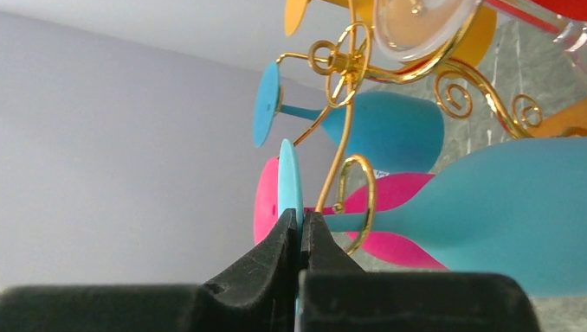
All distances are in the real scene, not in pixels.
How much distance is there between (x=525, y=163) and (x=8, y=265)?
93.7cm

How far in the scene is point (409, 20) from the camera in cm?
14.3

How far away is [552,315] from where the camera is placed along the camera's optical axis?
39.2cm

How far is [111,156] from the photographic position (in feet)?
2.79

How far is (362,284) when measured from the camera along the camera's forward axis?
0.110 ft

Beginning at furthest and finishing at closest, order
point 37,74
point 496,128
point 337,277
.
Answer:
point 37,74 → point 496,128 → point 337,277

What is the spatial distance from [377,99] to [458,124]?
1.006 ft

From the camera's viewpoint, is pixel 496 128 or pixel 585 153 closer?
pixel 585 153

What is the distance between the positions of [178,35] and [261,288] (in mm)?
835

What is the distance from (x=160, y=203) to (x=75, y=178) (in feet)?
0.58

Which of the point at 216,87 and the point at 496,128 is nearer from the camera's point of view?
the point at 496,128

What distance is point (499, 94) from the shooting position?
512mm

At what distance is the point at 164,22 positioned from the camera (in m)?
0.76

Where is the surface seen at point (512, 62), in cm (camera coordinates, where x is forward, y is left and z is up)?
(50.1, -30.5, 14.5)

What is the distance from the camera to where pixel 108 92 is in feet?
2.81

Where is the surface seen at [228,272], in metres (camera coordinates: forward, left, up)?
(0.084, 0.014, -0.024)

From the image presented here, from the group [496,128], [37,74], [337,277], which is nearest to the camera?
[337,277]

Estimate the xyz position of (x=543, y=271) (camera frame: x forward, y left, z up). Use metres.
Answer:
(0.147, -0.103, -0.044)

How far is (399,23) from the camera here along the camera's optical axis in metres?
0.15

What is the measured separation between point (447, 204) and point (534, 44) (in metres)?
0.44

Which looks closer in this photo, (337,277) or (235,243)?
(337,277)

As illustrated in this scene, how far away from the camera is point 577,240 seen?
140mm

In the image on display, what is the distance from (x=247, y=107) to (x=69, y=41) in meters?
0.40
